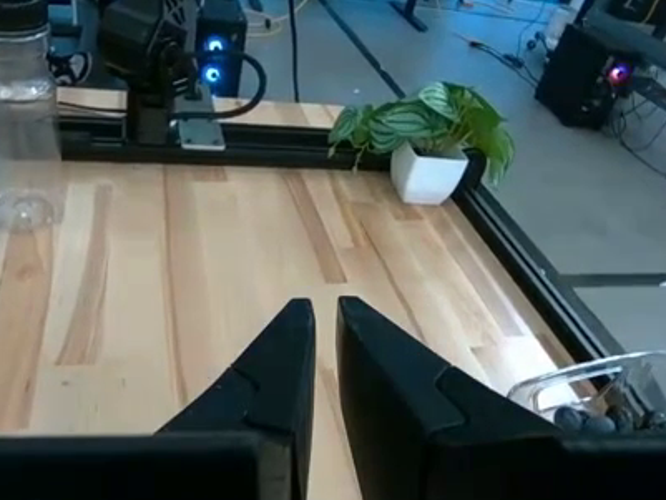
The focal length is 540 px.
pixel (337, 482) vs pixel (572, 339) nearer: pixel (337, 482)
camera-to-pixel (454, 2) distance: 4.97 m
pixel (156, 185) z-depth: 0.57 m
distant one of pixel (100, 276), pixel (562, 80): pixel (562, 80)
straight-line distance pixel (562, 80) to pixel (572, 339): 3.34 m
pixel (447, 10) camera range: 4.99 m
